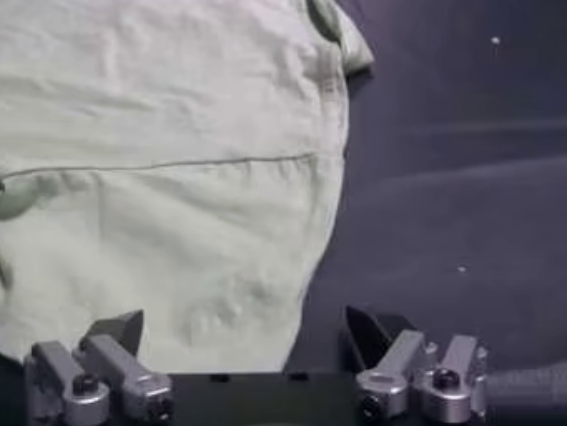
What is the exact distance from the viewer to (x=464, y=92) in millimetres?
369

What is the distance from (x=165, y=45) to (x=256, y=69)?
7.8cm

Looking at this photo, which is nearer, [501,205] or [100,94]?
[501,205]

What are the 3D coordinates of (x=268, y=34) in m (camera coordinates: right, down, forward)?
(-0.012, -0.134, 0.407)

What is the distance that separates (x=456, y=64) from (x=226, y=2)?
0.614 feet

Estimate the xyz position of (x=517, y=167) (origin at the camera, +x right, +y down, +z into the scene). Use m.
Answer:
(0.129, -0.026, 0.320)

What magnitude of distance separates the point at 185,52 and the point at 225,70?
0.04m

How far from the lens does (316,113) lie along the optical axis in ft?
1.12

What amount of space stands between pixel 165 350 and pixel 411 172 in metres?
0.17

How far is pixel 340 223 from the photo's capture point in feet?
0.94

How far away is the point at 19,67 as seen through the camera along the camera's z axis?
376mm

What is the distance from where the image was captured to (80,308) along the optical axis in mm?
243

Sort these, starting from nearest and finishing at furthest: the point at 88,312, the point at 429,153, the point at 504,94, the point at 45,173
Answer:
the point at 88,312, the point at 45,173, the point at 429,153, the point at 504,94

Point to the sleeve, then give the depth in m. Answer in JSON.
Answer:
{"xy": [158, 268], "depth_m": 0.259}

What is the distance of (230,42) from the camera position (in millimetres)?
400

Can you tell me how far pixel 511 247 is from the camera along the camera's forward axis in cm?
27.9

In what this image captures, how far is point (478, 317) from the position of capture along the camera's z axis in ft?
0.83
